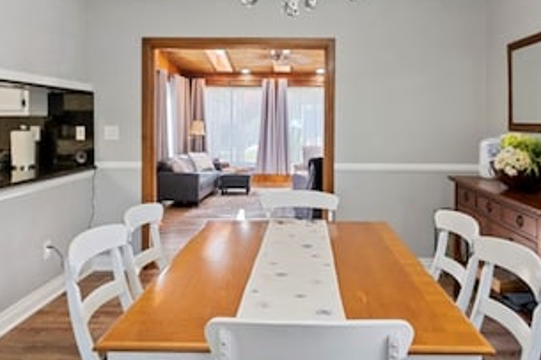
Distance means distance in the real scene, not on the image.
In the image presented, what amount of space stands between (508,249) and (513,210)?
1.03 meters

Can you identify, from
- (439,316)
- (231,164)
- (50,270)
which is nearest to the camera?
(439,316)

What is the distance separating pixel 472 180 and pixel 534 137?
555mm

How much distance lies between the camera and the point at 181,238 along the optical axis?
587 centimetres

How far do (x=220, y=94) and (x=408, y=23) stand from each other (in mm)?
6998

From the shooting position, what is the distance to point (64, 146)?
4.31 metres

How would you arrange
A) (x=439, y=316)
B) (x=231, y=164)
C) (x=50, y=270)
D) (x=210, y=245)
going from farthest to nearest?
1. (x=231, y=164)
2. (x=50, y=270)
3. (x=210, y=245)
4. (x=439, y=316)

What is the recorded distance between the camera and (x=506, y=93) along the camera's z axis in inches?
150

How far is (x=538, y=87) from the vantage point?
3280 millimetres

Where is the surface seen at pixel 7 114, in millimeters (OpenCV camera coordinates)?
(-1893, -493, 3842)

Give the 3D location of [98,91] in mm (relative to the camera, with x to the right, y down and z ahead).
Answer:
(-1451, -770, 4433)

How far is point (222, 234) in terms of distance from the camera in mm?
2431

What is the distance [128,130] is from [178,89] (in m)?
5.22

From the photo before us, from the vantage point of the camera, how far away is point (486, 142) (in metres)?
3.58

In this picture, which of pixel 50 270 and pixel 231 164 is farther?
pixel 231 164

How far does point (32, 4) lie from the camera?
11.4 ft

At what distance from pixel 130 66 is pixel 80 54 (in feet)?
1.31

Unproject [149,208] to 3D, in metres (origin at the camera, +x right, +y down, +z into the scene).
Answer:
(-0.55, 0.12, 2.44)

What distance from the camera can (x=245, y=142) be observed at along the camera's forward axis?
10.9m

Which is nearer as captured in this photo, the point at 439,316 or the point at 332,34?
the point at 439,316

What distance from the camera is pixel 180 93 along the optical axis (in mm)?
9611

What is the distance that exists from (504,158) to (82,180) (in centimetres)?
320

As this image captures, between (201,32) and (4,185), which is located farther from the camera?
(201,32)
